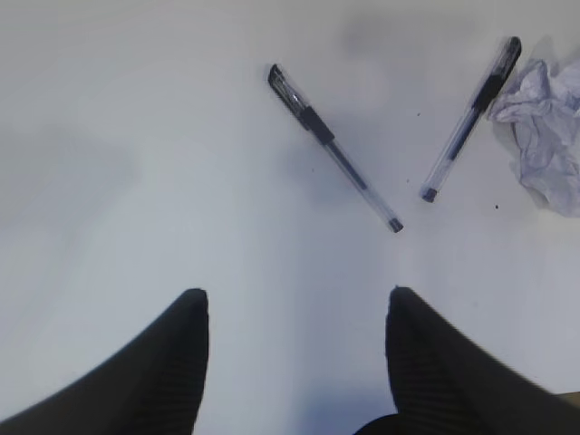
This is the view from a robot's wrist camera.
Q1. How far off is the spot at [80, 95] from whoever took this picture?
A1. The spot at [80, 95] sits 307 millimeters from the camera.

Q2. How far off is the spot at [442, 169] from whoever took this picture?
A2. The spot at [442, 169] sits 342 millimeters from the camera.

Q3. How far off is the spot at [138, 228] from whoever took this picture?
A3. The spot at [138, 228] sits 306 millimeters from the camera.

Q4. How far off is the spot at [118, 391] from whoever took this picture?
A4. The spot at [118, 391] sits 73 millimeters from the camera.

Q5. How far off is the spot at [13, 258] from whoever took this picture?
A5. The spot at [13, 258] sits 293 millimeters from the camera.

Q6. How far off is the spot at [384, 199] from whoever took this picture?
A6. The spot at [384, 199] sits 333 millimeters from the camera.

